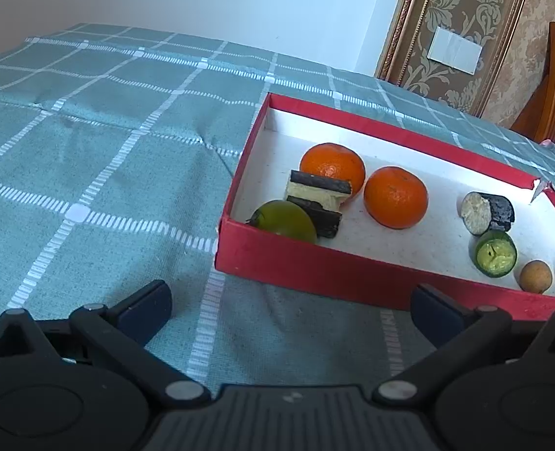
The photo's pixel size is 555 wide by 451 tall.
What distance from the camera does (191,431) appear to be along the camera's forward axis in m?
0.052

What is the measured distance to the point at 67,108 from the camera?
267mm

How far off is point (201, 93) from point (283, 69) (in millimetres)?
195

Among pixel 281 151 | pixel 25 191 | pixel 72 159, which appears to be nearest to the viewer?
pixel 25 191

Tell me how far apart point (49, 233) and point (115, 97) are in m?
0.187

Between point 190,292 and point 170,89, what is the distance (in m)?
0.257

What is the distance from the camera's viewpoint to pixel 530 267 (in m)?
0.216

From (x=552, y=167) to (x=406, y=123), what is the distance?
1.157 ft

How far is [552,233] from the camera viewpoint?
0.296m

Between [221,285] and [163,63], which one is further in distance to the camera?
[163,63]

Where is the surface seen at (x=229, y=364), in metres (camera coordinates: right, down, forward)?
(-0.020, 0.057, 0.142)

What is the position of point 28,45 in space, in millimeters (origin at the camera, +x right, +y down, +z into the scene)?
(-366, -250, 385)

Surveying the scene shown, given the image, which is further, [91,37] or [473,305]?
[91,37]

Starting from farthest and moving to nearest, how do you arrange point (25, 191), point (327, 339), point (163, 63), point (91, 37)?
1. point (91, 37)
2. point (163, 63)
3. point (25, 191)
4. point (327, 339)

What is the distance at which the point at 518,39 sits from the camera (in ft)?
2.759

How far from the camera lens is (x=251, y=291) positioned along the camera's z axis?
0.575 feet

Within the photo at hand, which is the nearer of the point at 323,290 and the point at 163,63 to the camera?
the point at 323,290

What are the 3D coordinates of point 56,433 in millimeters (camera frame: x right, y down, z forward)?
(-37, 35, 45)

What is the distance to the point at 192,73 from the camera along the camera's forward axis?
402 mm

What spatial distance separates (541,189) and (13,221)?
0.474m

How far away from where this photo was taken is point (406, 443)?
0.048 meters

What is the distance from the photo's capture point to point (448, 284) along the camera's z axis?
16.3cm

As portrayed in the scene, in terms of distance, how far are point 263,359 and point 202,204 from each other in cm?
10.5
